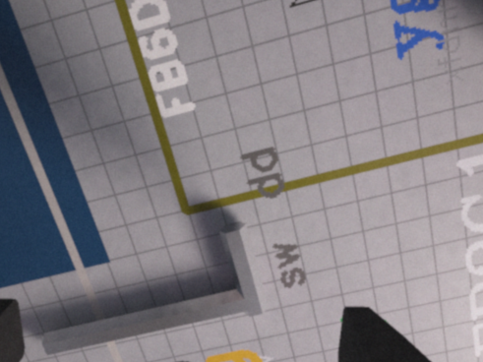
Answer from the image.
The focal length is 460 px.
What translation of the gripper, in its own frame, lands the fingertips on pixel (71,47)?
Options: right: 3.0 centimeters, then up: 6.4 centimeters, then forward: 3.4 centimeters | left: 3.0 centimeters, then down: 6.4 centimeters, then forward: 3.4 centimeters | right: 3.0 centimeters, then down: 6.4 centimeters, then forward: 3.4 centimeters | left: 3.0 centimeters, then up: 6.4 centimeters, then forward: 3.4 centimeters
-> left: 3.0 centimeters, then up: 6.4 centimeters, then forward: 3.4 centimeters
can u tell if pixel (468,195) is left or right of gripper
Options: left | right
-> right
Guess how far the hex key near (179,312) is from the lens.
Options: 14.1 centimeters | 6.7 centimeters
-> 14.1 centimeters
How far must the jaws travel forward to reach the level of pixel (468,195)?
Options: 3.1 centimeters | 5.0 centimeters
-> 3.1 centimeters
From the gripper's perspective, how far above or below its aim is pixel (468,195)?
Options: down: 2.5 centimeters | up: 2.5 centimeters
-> up: 2.5 centimeters
